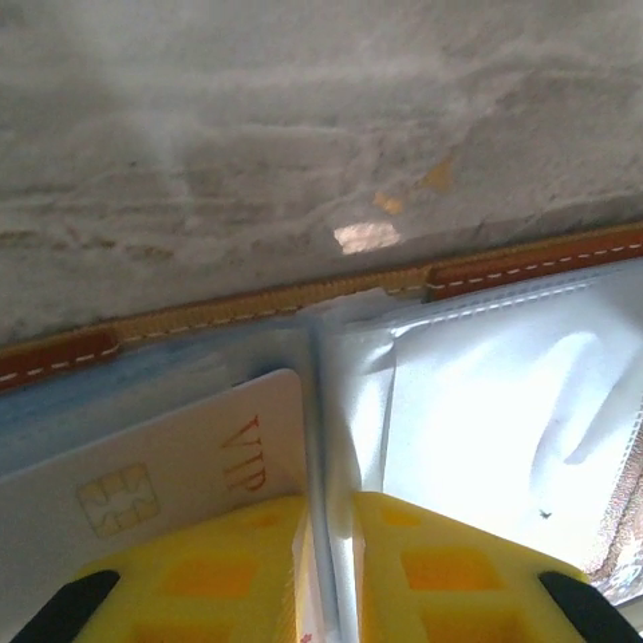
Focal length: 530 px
jaws-to-whitish credit card @ (145, 470) translation (centimeters) = left 2.5, up 2.3, back 1.4
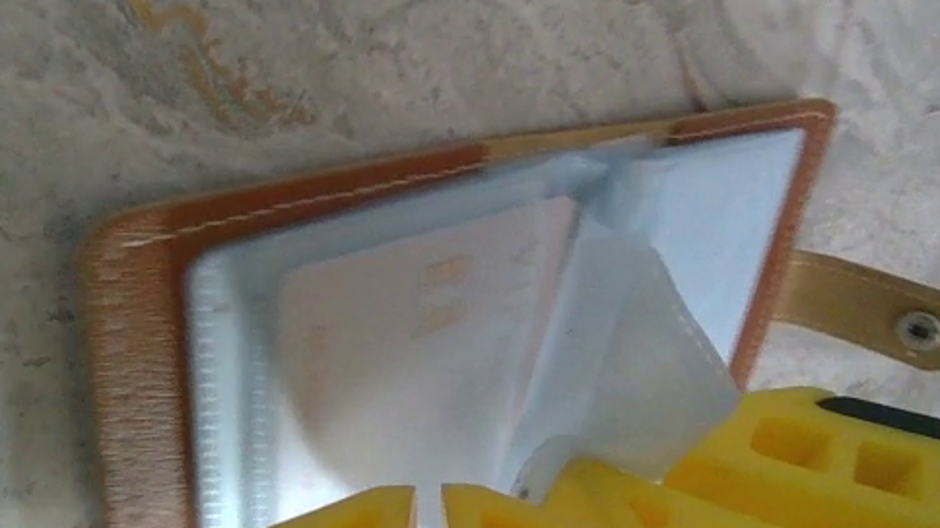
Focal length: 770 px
jaws-to-whitish-pink card @ (418, 327) translation (centimeters) = left 0.1, up 0.9, forward 3.1
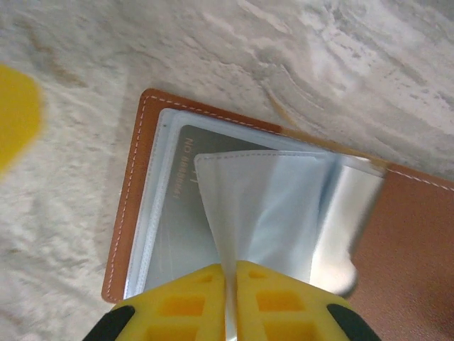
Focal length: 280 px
jaws-to-grey credit card @ (174, 214) translation (centimeters) = left 2.5, up 0.1, forward 3.5
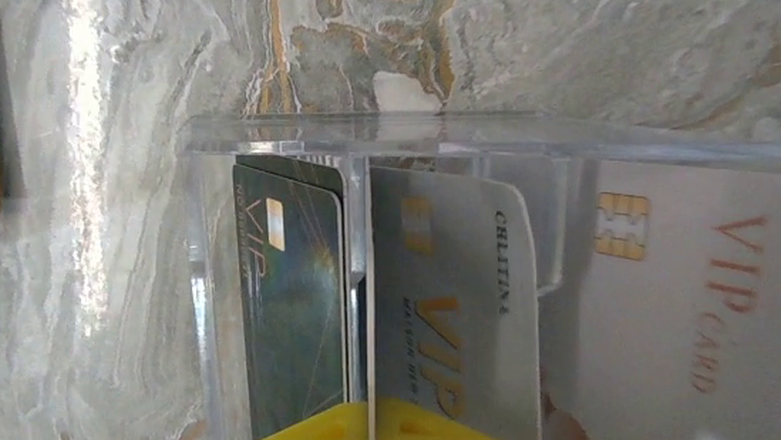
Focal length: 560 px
jaws-to-grey card @ (468, 248) translation (centimeters) = right 1.9, up 2.3, forward 1.7
